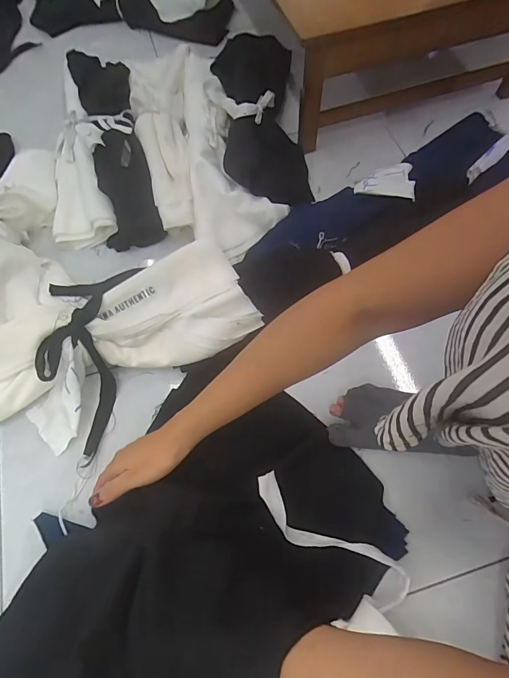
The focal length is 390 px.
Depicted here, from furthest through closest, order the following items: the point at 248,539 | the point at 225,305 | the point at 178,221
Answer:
1. the point at 178,221
2. the point at 225,305
3. the point at 248,539

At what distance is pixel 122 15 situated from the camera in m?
0.909

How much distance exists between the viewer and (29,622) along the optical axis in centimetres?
45.3

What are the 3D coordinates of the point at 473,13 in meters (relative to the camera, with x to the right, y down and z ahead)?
(0.337, -0.503, 0.600)

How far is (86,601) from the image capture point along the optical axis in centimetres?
45.1

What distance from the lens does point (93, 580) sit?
0.459 m

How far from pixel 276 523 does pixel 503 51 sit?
887 millimetres

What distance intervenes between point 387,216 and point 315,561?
0.500m

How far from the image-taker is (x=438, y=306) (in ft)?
1.021

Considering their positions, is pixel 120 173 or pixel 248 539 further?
pixel 120 173

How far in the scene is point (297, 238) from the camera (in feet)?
2.040

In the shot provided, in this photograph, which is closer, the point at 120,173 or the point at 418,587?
the point at 418,587

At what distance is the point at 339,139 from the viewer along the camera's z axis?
75.3 centimetres

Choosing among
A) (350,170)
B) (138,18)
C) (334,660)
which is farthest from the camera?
(138,18)

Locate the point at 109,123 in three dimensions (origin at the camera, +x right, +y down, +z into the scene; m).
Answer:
(-0.267, -0.397, 0.717)

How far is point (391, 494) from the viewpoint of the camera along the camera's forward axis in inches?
19.88

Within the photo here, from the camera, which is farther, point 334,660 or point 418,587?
point 418,587

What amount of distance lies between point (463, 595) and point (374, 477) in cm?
15.6

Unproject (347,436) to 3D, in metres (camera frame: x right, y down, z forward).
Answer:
(0.126, 0.132, 0.526)

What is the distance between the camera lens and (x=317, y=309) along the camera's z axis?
348 millimetres

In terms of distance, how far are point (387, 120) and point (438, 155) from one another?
15.5 centimetres

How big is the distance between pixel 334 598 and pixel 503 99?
0.948 m

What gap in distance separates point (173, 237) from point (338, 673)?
2.036ft
